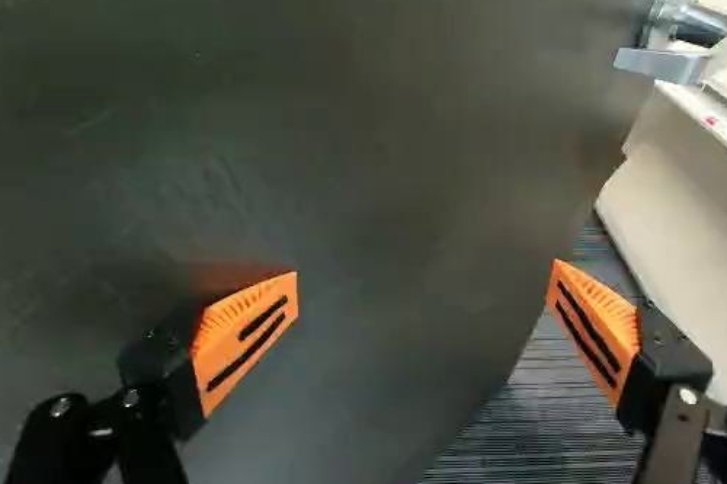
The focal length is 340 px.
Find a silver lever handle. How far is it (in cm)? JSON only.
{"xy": [678, 18], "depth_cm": 29.0}
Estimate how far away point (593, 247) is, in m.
1.335
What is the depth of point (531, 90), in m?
0.226
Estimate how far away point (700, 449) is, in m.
0.087
